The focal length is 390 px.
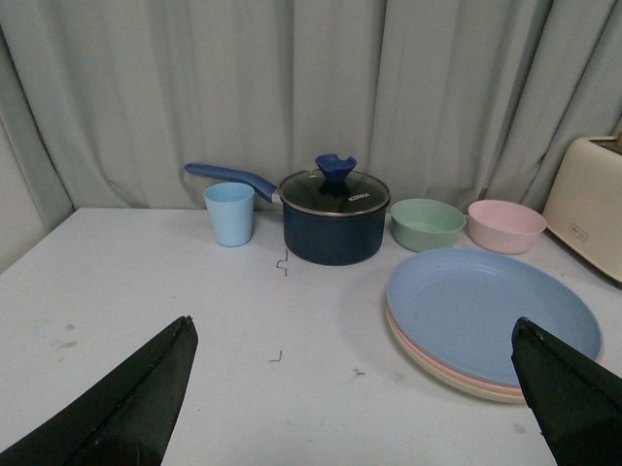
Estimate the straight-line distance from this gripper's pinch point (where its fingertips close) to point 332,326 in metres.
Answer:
0.37

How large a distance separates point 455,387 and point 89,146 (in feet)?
2.09

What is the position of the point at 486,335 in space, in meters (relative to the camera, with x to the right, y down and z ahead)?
(0.202, 0.111, 0.444)

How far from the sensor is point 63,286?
526mm

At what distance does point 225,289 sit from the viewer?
525mm

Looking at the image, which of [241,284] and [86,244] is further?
[86,244]

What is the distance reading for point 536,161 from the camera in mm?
656

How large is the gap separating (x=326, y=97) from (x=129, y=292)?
0.40m

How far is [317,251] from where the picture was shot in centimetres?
56.7

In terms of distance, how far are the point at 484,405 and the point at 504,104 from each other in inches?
17.57

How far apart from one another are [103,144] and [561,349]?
69.8 centimetres

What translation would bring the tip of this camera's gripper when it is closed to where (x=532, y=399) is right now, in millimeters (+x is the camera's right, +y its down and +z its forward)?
(44, 17, -10)

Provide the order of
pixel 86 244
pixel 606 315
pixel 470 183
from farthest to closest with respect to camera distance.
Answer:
pixel 470 183 > pixel 86 244 > pixel 606 315

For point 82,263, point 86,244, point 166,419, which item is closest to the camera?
point 166,419

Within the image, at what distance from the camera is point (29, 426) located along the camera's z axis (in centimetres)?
35.3

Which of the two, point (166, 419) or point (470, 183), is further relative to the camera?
point (470, 183)

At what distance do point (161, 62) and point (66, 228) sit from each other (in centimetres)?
32.7

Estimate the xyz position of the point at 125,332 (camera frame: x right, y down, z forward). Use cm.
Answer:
(-21.8, 11.1, 45.5)

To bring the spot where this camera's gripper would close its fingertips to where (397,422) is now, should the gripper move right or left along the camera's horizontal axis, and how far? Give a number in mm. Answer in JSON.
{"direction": "right", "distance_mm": 72}

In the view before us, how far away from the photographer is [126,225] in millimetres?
665

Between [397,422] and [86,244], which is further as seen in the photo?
[86,244]

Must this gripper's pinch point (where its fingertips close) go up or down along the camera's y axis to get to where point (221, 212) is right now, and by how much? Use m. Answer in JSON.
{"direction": "up", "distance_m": 0.061}

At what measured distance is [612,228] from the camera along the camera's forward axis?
0.54 metres

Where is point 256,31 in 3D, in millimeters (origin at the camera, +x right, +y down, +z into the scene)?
(-76, -286, 531)

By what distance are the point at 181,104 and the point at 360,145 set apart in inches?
11.30

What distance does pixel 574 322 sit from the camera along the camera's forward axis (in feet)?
1.43

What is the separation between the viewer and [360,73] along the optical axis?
0.56 m
